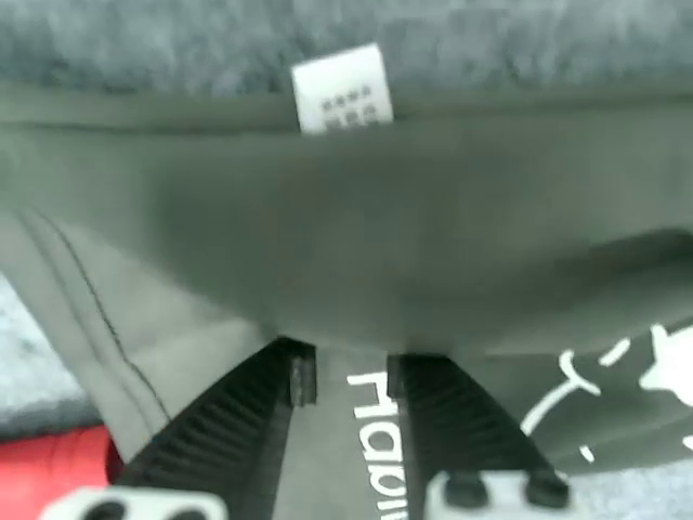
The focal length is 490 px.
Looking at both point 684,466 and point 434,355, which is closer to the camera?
point 434,355

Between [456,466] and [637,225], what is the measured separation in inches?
2.86

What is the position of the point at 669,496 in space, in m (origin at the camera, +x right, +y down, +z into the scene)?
(0.148, 0.107, 0.216)

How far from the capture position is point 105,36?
0.101 metres

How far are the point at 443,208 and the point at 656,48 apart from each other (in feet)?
0.188

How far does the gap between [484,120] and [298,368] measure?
0.230 ft

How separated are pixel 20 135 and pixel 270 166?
0.179ft

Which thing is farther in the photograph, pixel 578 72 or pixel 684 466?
pixel 684 466

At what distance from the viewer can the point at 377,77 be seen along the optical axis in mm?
103

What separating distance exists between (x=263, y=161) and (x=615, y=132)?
7.4 cm

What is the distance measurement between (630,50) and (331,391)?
0.350 feet

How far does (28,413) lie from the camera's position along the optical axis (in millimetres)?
158

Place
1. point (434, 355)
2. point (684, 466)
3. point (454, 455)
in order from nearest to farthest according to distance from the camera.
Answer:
point (454, 455) → point (434, 355) → point (684, 466)

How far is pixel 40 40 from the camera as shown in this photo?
101mm

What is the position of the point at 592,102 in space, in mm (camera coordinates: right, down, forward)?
(54, -32, 103)

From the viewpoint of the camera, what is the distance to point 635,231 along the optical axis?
0.117 meters

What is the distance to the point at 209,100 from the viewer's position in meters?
0.104

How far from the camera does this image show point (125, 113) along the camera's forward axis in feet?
0.333

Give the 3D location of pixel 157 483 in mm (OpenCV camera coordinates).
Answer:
(-30, 38, 82)

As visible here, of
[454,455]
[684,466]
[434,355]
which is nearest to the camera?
[454,455]

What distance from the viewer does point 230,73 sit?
0.106 metres

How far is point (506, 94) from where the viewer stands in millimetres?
106
